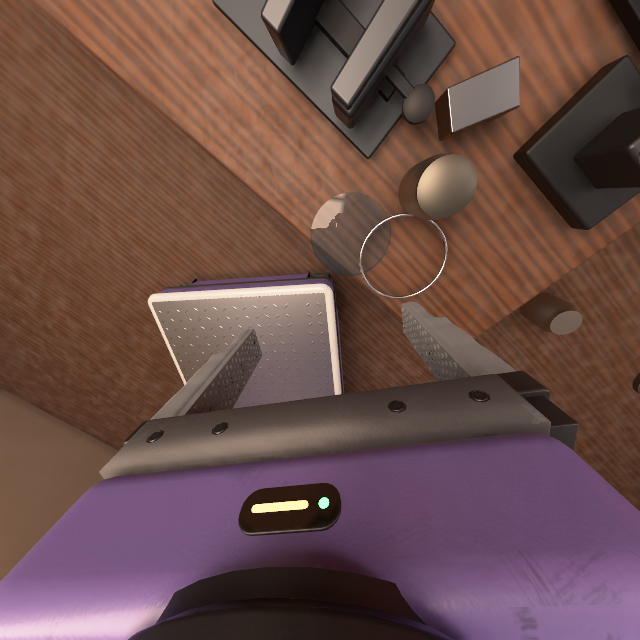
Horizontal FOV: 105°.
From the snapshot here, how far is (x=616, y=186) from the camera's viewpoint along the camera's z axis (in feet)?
1.136

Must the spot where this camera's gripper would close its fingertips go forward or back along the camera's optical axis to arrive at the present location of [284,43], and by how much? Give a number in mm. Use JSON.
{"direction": "forward", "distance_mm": 138}

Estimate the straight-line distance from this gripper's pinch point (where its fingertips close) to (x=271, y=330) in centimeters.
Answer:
49.4

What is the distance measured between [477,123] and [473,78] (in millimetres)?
52

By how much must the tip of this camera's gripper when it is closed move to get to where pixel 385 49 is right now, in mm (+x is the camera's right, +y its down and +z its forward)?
(74, -338, 111)

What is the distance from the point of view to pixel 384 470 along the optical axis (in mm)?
48

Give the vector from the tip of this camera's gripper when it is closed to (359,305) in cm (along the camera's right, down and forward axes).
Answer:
(12.3, -5.6, 61.4)

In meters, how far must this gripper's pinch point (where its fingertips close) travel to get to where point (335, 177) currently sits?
0.384

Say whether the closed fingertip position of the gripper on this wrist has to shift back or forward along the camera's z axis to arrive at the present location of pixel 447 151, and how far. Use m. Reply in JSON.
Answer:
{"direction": "forward", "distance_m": 0.231}

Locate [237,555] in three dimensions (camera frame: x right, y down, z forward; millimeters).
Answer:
(-13, 38, 40)

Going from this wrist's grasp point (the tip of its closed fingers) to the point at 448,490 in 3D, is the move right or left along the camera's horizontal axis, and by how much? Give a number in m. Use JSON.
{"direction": "right", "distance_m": 0.016}

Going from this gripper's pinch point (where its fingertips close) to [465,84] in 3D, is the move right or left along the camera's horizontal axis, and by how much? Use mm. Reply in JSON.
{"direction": "right", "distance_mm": 193}

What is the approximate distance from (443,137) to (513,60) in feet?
0.333

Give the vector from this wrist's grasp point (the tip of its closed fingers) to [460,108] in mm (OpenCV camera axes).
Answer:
(193, -308, 159)

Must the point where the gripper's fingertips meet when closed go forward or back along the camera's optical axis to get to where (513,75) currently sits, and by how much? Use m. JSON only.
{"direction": "forward", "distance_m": 0.138}

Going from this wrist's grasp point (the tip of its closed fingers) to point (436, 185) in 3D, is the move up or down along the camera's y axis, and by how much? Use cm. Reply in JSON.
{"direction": "up", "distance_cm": 19.1}

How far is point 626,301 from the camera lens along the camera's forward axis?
69.4 centimetres

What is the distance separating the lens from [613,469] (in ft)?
3.233

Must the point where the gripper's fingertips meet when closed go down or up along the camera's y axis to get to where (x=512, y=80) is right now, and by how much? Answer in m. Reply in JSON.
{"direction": "up", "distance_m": 0.329}

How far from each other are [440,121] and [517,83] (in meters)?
0.094
